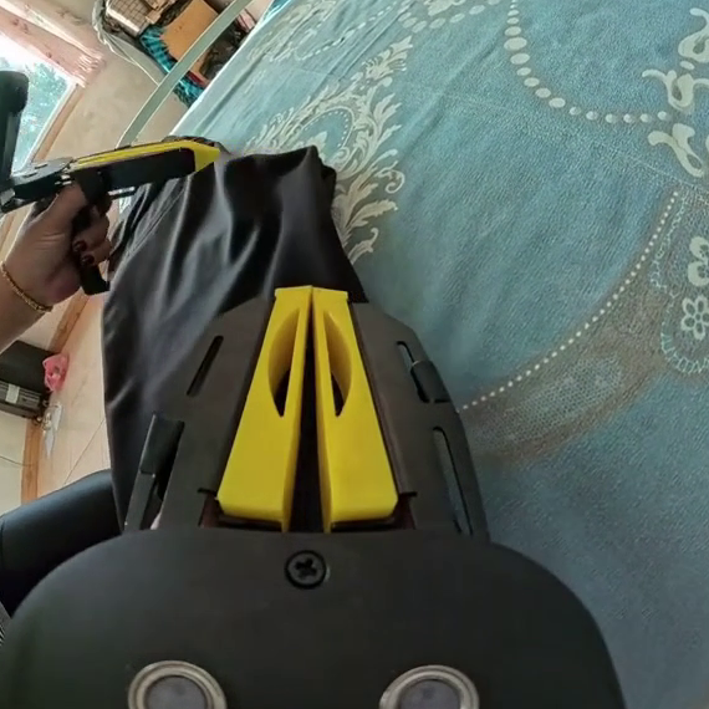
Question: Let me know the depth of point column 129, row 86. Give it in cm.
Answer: 205.8

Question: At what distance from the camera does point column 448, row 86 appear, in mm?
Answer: 263

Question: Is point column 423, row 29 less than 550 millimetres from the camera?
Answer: yes

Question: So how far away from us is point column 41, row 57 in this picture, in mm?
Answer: 1404

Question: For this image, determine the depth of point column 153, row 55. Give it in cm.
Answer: 160.7

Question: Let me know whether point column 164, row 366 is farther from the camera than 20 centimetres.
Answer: yes

